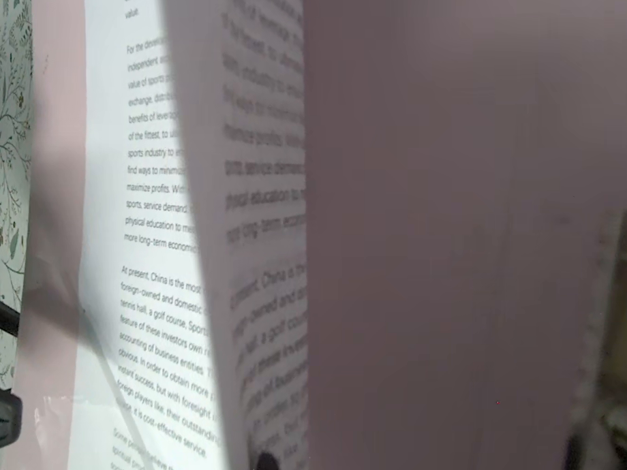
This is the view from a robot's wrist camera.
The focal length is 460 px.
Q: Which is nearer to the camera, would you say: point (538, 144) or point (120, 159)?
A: Point (538, 144) is the nearer one.
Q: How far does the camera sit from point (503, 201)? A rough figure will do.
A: Around 4 in.
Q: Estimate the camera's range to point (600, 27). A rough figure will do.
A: Depth: 4 in.
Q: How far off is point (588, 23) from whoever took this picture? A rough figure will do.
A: 4 in from the camera.
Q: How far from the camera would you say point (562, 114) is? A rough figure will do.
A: Roughly 4 in.
